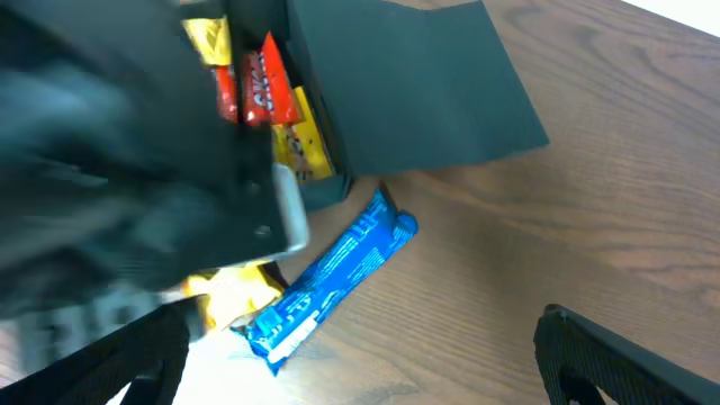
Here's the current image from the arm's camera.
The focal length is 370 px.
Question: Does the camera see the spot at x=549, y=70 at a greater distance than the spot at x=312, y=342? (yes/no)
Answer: yes

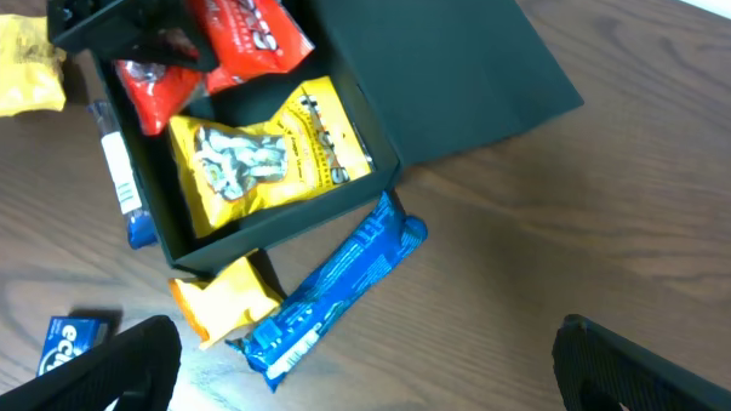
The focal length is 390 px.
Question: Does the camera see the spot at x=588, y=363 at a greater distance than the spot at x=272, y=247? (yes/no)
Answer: no

